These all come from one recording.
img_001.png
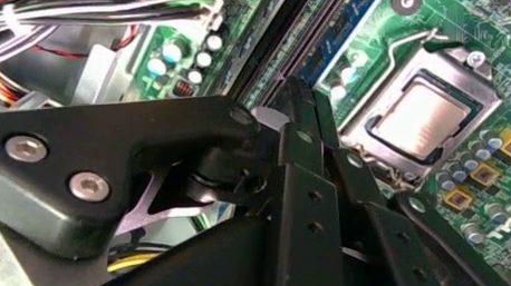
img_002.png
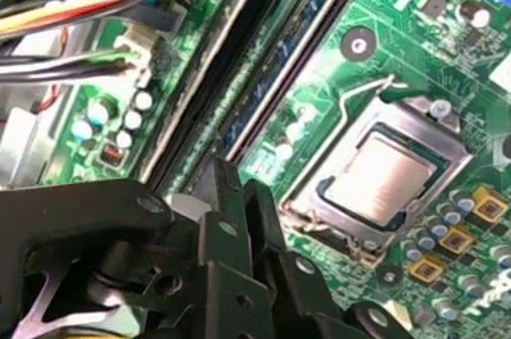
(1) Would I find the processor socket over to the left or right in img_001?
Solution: right
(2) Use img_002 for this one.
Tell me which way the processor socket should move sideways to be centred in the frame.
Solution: left
